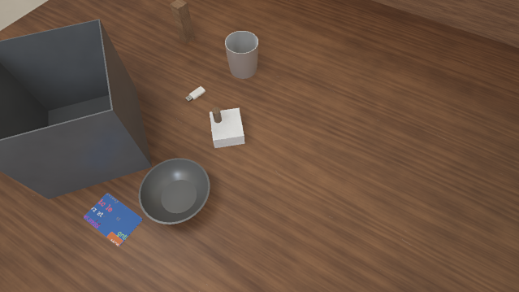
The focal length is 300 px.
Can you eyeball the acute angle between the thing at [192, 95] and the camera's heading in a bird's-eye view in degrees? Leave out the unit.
45
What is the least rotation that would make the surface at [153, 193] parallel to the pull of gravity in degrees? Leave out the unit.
44
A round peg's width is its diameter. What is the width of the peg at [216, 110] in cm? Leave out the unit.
1.5
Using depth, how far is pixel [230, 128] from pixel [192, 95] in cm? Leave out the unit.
13.3
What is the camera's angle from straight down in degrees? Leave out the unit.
31
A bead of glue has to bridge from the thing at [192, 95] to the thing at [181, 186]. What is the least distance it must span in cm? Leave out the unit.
15.3
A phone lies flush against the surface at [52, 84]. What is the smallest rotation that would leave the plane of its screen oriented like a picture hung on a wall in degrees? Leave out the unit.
0
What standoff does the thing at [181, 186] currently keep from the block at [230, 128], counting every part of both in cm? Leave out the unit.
5.4
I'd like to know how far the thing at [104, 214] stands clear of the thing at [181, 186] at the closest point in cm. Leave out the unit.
2.6
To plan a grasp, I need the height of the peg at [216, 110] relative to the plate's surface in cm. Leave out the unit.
3.0
